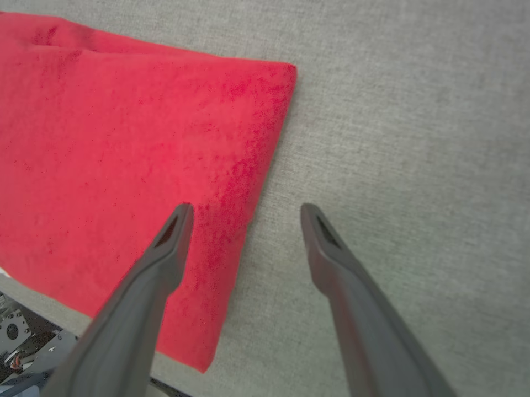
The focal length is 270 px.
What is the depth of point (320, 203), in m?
0.137
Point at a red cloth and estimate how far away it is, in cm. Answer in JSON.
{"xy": [73, 138], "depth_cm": 14.1}
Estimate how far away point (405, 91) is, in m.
0.132
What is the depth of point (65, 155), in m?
0.141
